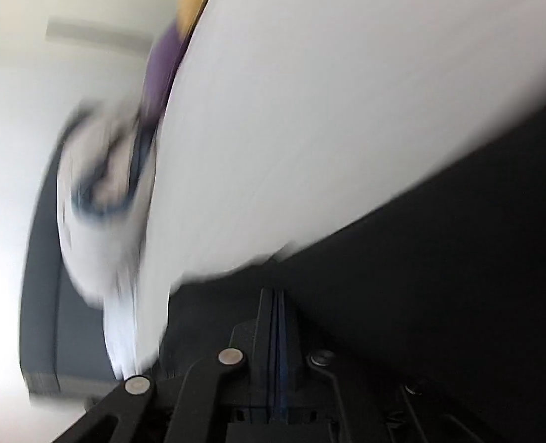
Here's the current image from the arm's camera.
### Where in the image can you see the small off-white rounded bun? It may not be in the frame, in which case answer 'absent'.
absent

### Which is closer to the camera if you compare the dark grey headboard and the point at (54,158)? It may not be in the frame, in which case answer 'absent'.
the dark grey headboard

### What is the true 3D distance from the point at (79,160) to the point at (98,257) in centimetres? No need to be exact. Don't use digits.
thirty-four centimetres

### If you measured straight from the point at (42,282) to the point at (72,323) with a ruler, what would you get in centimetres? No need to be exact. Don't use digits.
twenty-nine centimetres

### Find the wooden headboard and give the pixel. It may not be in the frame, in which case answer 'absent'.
absent

